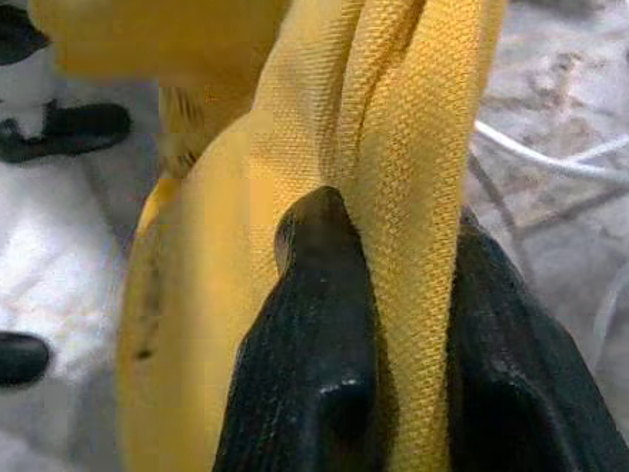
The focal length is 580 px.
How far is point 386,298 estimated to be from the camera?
67mm

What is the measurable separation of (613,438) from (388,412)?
23 millimetres

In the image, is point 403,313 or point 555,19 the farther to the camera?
point 555,19

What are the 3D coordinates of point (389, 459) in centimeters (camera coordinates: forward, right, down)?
(6.3, 0.8, 2.4)

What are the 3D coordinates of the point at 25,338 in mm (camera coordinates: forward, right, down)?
(763, -367, 128)

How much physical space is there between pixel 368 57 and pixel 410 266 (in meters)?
0.03

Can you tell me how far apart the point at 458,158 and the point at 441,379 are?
2.5cm

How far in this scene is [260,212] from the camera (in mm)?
118

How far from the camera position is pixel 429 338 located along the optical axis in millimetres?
64

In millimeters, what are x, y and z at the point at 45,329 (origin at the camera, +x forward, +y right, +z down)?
(799, -359, 123)

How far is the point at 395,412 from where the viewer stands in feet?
0.21

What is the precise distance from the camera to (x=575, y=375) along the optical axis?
2.32 inches

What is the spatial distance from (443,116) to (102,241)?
0.84 meters

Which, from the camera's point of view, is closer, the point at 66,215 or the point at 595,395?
the point at 595,395

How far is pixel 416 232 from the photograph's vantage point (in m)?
0.07

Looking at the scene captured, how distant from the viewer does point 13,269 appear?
805 millimetres

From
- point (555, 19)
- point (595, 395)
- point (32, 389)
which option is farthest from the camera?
point (555, 19)

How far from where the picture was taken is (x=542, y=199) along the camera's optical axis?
3.502ft

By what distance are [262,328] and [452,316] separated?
0.02m

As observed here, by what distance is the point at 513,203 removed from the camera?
3.440ft

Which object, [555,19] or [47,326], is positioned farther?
[555,19]

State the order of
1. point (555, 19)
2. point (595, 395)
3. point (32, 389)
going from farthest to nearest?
point (555, 19), point (32, 389), point (595, 395)

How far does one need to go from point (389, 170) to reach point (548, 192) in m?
1.10
